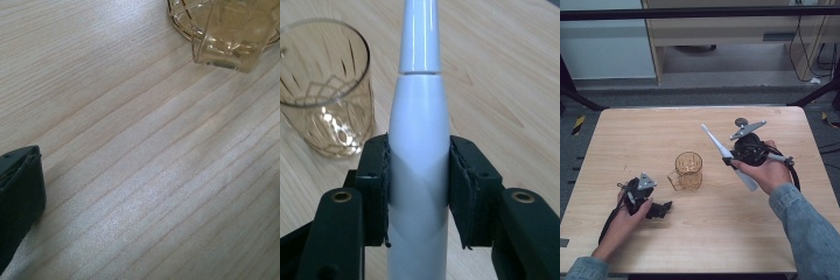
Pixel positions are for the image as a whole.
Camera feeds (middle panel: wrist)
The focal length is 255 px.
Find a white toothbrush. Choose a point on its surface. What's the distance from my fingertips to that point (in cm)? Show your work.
Where the fingertips would meet: at (416, 154), depth ≈ 11.2 cm
White toothbrush: at (419, 140), depth ≈ 8.7 cm
Ahead = object depth - fingertip depth = 8.7 - 11.2 = -2.5 cm
Right of the fingertips ≈ -0.1 cm
Down from the fingertips ≈ -0.6 cm
Straight-line distance = sqrt(ahead^2 + right^2 + down^2) = sqrt((-2.5)^2 + (-0.1)^2 + (-0.6)^2) = 2.6 cm
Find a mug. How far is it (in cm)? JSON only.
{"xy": [319, 88], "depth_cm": 24.1}
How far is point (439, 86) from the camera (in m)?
0.09
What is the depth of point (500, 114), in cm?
27.1
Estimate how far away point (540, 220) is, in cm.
6.0
